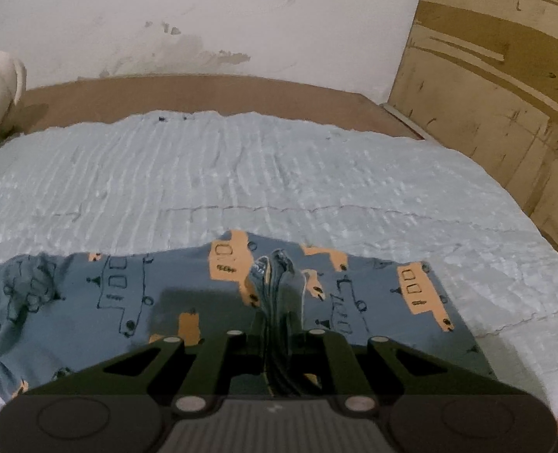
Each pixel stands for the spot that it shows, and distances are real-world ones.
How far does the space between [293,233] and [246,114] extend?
363 millimetres

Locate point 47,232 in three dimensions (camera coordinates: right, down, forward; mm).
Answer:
(-266, 1, 254)

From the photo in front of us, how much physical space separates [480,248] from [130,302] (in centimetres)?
47.5

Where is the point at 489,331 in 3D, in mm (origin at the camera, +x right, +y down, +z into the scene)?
(231, 109, 238)

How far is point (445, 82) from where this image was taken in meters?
0.959

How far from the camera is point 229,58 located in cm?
114.0

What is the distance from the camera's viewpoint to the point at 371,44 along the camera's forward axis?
3.846 ft

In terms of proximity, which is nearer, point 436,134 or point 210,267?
point 210,267

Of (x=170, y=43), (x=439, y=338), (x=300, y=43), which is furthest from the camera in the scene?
(x=300, y=43)

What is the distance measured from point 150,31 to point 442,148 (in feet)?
4.037

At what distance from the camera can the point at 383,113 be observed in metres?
1.090

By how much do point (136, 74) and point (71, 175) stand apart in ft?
3.373

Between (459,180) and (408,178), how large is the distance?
0.581 ft

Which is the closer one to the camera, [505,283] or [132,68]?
[505,283]

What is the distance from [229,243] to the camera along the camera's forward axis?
27.7cm

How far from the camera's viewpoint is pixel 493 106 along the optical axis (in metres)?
0.744

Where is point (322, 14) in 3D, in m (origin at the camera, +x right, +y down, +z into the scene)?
(0.198, -0.985, 1.054)

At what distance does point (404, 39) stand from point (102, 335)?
163.6 cm

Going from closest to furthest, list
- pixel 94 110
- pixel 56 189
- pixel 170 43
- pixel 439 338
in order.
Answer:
pixel 439 338 → pixel 56 189 → pixel 94 110 → pixel 170 43

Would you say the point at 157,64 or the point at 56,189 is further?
the point at 157,64

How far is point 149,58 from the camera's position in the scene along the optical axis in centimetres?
105.3

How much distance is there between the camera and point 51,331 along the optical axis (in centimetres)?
15.9

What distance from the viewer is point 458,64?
0.866 m
